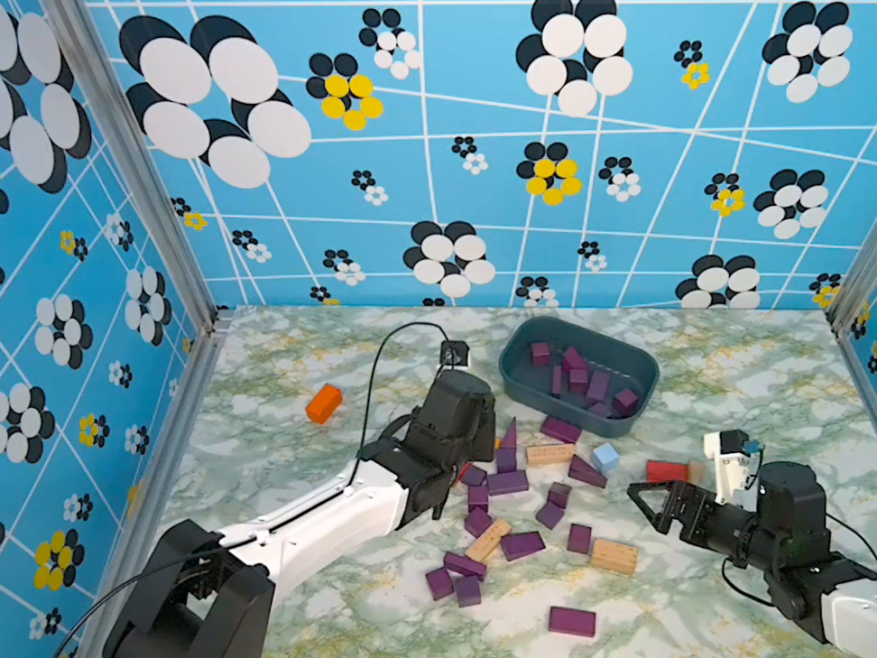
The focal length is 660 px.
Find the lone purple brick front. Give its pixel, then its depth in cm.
(559, 619), 87.1 cm
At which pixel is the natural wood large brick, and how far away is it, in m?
(611, 557), 0.907 m
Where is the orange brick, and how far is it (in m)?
(321, 407), 1.069 m
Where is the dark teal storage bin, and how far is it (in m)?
(599, 384), 1.109 m
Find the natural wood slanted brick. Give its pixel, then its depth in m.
(484, 546), 0.934 m
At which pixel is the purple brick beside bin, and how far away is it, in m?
(549, 427), 1.060 m
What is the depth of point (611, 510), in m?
0.981
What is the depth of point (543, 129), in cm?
99.4
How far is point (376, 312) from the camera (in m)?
1.237
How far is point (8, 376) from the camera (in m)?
0.769
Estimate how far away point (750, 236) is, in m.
1.138
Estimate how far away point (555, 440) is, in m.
1.051
